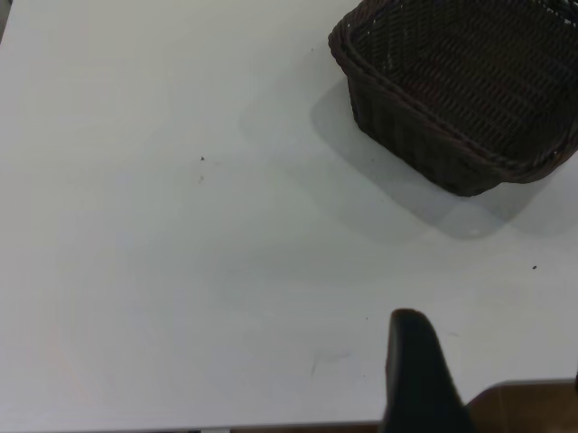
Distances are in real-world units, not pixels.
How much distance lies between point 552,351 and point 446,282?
9.0cm

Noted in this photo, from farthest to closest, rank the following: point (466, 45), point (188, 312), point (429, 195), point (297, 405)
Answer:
1. point (466, 45)
2. point (429, 195)
3. point (188, 312)
4. point (297, 405)

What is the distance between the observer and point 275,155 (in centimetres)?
50.0

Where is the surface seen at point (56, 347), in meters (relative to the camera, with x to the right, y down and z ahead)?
(-0.182, 0.095, 0.425)

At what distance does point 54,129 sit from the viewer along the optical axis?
1.689 ft

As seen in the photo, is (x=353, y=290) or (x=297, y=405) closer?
(x=297, y=405)

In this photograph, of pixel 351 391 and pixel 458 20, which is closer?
pixel 351 391

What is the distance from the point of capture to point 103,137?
0.51 meters

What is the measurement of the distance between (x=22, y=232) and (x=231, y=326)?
0.649 feet

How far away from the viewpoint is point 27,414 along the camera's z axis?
405mm

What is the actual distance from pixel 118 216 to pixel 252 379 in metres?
0.18

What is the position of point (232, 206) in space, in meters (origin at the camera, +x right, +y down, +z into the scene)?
(-0.054, -0.015, 0.477)

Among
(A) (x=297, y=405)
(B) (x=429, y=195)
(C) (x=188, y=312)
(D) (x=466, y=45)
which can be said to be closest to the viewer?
(A) (x=297, y=405)

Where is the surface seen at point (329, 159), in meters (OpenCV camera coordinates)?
(0.030, -0.058, 0.497)

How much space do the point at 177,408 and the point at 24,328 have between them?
138mm

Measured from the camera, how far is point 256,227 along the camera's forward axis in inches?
18.40

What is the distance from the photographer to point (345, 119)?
51.5 centimetres

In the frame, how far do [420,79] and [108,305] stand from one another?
340 millimetres

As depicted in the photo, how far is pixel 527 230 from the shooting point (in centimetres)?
46.2

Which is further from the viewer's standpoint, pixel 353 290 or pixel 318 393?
pixel 353 290

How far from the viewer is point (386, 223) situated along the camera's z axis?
46.7 centimetres

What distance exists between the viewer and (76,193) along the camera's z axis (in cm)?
48.5

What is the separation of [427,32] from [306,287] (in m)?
0.27
